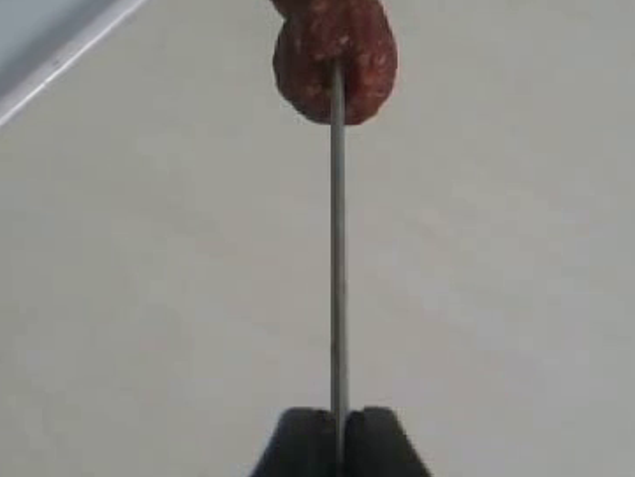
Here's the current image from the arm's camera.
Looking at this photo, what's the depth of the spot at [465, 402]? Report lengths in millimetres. ~294 mm
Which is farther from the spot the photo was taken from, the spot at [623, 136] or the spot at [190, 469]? The spot at [623, 136]
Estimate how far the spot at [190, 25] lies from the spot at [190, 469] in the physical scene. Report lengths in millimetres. ~158 mm
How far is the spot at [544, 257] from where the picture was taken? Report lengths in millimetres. ~310 mm
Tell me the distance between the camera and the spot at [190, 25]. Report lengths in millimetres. ~320 mm
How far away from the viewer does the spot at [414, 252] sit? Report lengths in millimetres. ~305 mm
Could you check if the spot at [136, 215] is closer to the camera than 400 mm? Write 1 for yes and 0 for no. 1
